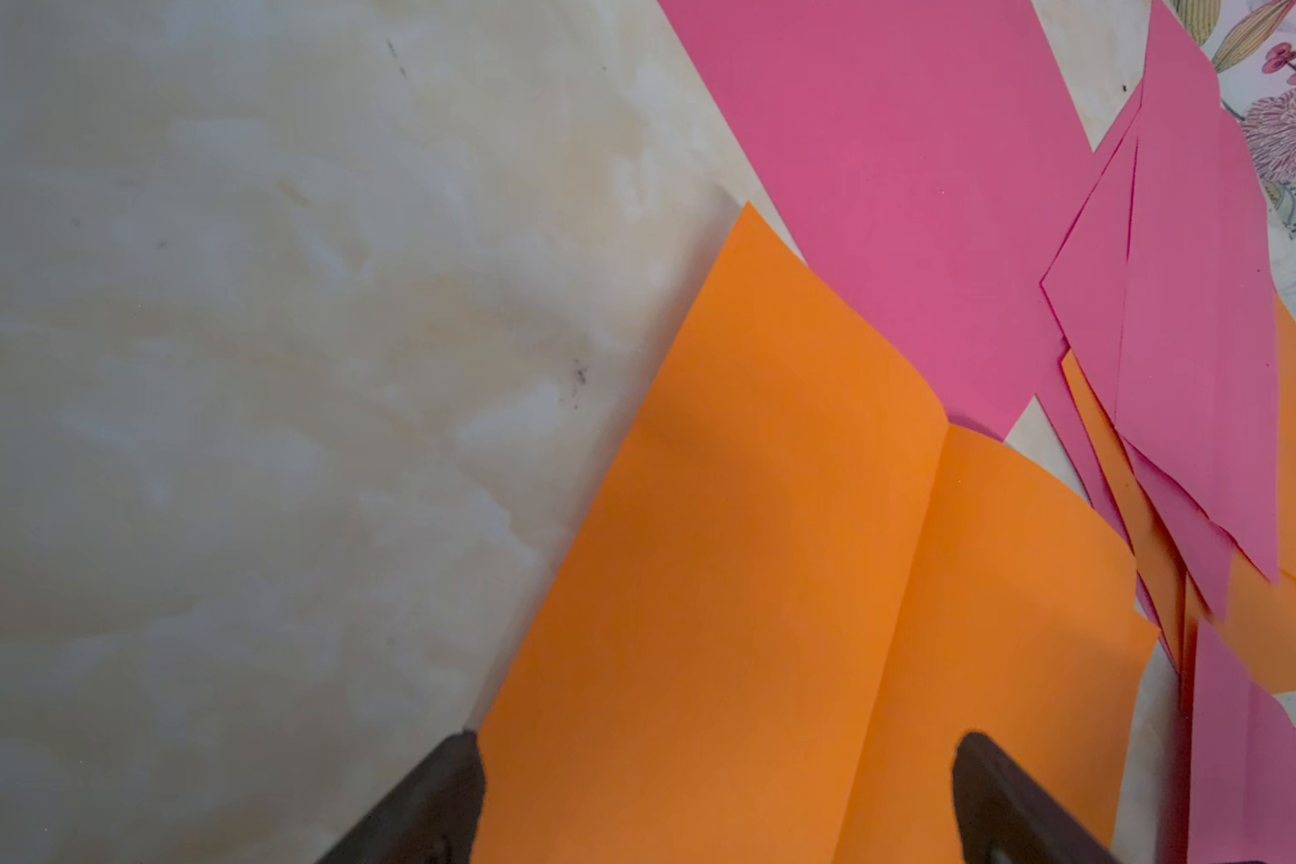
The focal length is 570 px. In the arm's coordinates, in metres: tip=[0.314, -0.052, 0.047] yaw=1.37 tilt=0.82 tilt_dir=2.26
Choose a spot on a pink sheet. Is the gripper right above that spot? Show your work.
Pink sheet: at (876, 67)
Going straight down, the gripper lands at: (632, 715)
Gap right in the picture ≈ 0.088 m
Gap up in the picture ≈ 0.185 m
Picture right, in the arm's axes = (cos(yaw), sin(yaw)) = (cos(1.37), sin(1.37)) = (0.199, 0.980)
Picture up, in the arm's axes = (-sin(yaw), cos(yaw)) = (-0.980, 0.199)
Move = gap right × picture right + gap up × picture up = 0.088 × (0.199, 0.980) + 0.185 × (-0.980, 0.199) = (-0.164, 0.123) m
Goal = tip + move = (0.314, -0.052) + (-0.164, 0.123) = (0.150, 0.071) m
Distance to move = √((-0.164)² + 0.123²) = 0.205 m
Lined up (within 0.02 m)? 0.205 ≥ 0.02, so no
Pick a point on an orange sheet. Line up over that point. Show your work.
Orange sheet: at (1017, 620)
Going straight down, the gripper lands at: (632, 715)
Gap right in the picture ≈ 0.132 m
Gap up in the picture ≈ 0.008 m
Picture right, in the arm's axes = (cos(yaw), sin(yaw)) = (cos(1.37), sin(1.37)) = (0.199, 0.980)
Picture up, in the arm's axes = (-sin(yaw), cos(yaw)) = (-0.980, 0.199)
Move = gap right × picture right + gap up × picture up = 0.132 × (0.199, 0.980) + 0.008 × (-0.980, 0.199) = (0.018, 0.131) m
Goal = tip + move = (0.314, -0.052) + (0.018, 0.131) = (0.332, 0.079) m
Distance to move = √(0.018² + 0.131²) = 0.132 m
Lined up to begin with (within 0.02 m)? 0.132 ≥ 0.02, so no
